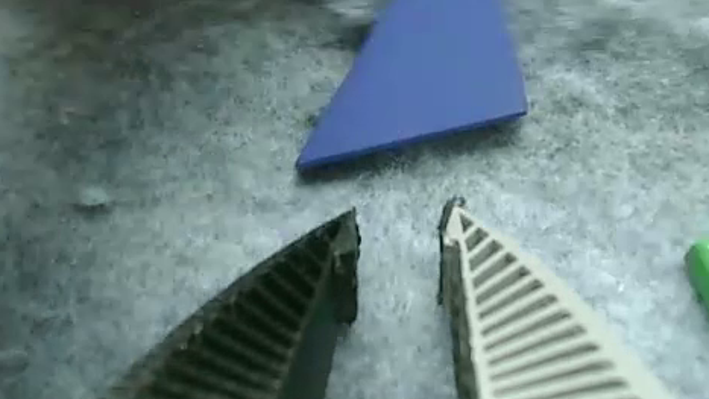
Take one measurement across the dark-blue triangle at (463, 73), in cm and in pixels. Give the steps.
True span ≈ 3.4 cm
Opposite edges: (377, 24), (526, 109)
Span in pixels = sqrt((526 - 377)^2 + (109 - 24)^2) = 172 px
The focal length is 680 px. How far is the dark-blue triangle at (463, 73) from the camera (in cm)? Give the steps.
Depth = focal length * true span / span in pixels = 680 * 3.4 / 172 = 13.4 cm
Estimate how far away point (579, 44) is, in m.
0.14
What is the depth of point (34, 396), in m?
0.14
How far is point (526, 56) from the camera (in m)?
0.14
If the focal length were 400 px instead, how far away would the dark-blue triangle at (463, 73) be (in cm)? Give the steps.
Depth = focal length * true span / span in pixels = 400 * 3.4 / 172 = 7.9 cm
